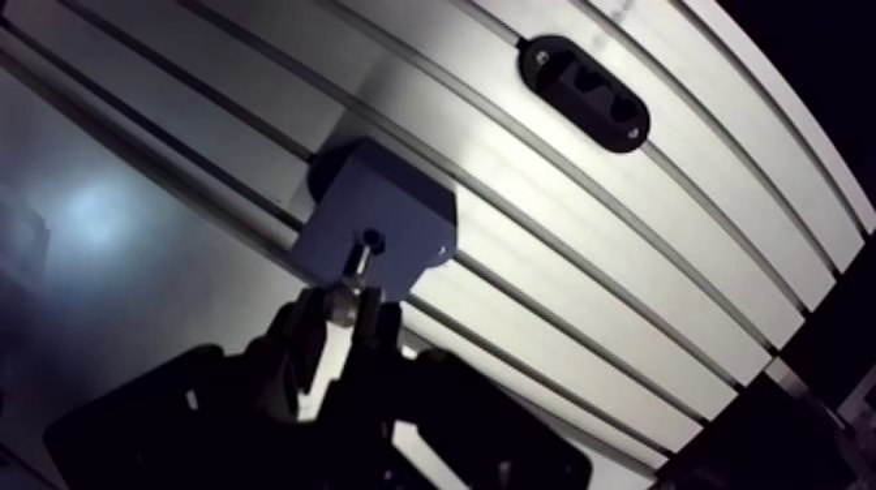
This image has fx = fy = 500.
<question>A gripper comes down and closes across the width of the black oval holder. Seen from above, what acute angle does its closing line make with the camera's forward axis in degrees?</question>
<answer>~35°</answer>
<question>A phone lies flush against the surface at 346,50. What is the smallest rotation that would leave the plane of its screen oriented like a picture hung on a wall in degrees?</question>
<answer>~90°</answer>
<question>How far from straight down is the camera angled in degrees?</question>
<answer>~21°</answer>
